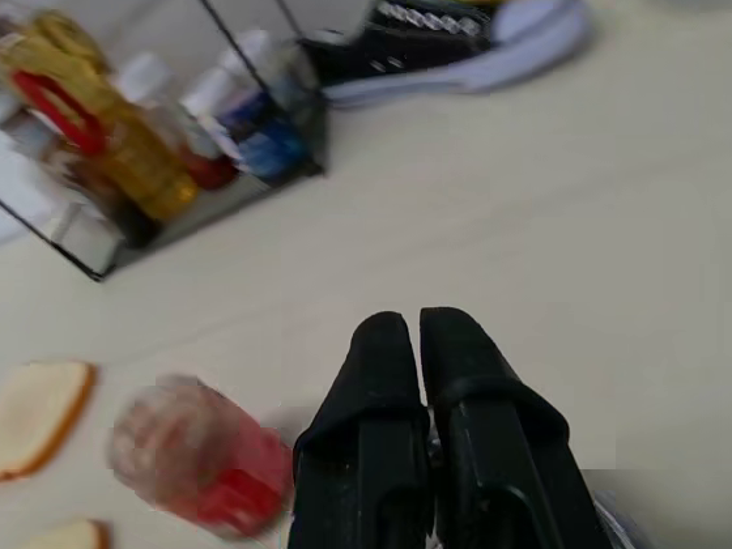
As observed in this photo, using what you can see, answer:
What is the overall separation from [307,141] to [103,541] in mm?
374

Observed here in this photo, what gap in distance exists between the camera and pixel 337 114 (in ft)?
1.77

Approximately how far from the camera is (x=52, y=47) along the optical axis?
1.511 feet

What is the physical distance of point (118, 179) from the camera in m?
0.53

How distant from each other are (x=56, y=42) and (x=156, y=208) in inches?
7.00

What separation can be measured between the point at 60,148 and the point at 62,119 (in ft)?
0.09

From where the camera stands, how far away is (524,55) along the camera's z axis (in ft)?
1.29

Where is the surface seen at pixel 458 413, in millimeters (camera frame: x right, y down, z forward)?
(12, 17, 64)

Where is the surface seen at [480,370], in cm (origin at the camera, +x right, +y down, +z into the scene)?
(1.6, 1.3, 7.0)

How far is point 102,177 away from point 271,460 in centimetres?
38.7

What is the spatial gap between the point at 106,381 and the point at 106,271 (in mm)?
176

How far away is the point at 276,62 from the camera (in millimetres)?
498

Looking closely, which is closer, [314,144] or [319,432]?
[319,432]

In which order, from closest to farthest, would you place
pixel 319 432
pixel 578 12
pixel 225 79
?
pixel 319 432
pixel 578 12
pixel 225 79

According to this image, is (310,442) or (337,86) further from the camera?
(337,86)

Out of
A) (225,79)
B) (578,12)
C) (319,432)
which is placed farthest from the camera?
(225,79)

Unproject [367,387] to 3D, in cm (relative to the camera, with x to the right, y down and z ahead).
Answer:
(0.0, 1.5, 6.7)

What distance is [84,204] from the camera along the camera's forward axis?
0.54m

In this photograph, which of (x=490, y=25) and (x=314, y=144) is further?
(x=314, y=144)

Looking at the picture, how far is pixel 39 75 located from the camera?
462 millimetres

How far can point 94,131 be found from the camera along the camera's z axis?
49.8 cm

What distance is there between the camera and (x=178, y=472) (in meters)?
0.23

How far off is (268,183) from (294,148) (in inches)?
1.83
